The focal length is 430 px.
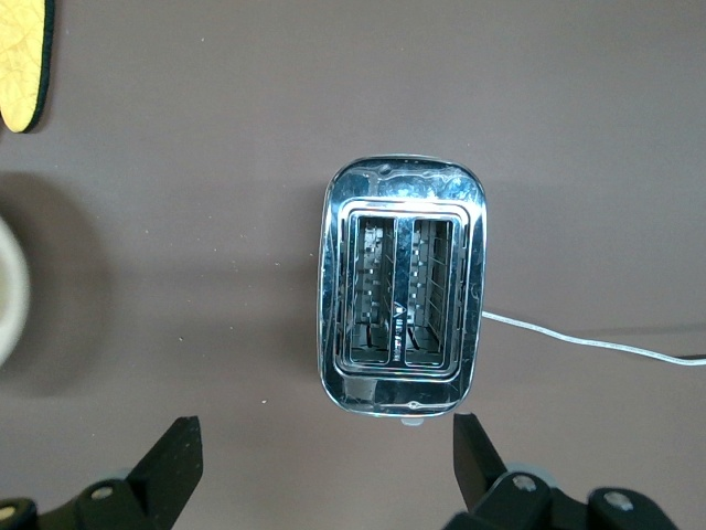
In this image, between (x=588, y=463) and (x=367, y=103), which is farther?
(x=588, y=463)

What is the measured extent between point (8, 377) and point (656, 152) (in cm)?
94.0

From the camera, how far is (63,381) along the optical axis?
0.60 metres

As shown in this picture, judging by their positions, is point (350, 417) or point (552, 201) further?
point (350, 417)

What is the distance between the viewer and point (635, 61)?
539 mm

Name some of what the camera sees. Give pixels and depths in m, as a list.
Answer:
- brown table [220, 167]: 0.566 m

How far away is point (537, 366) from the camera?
0.59m

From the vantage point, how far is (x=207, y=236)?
576 millimetres

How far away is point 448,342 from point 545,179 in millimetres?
287

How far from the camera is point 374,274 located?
0.49 meters

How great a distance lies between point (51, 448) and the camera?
0.61m

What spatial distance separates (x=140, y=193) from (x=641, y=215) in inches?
26.32

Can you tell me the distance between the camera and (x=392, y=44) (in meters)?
0.54

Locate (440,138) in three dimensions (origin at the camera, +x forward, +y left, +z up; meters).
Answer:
(0.555, -0.111, 0.167)

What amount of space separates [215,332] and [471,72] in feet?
1.59

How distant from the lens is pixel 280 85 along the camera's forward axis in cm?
55.2

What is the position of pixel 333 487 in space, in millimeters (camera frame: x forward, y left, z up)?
(615, 32, -320)

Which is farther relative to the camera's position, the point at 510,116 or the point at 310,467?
the point at 310,467
